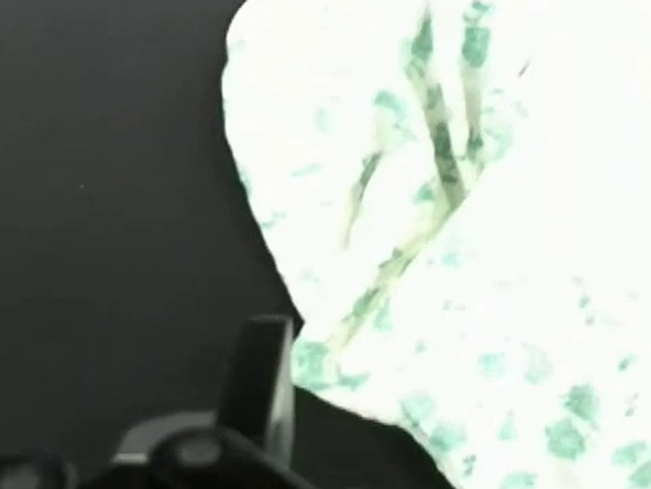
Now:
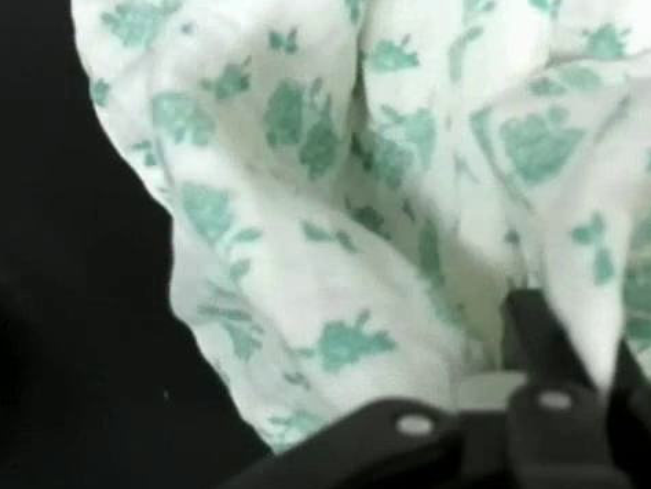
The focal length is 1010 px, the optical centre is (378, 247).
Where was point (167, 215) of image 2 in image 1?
out of view
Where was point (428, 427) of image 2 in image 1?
on the gripper
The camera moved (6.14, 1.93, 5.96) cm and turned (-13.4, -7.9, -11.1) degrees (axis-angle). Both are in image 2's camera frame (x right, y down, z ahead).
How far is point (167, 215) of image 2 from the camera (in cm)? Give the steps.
Match in image 1: out of view, so can't triangulate
Depth by eye ≈ 30.3 cm
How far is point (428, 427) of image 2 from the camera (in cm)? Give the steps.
Match in image 1: it moves with the camera, so can't triangulate
Depth by eye ≈ 12.0 cm
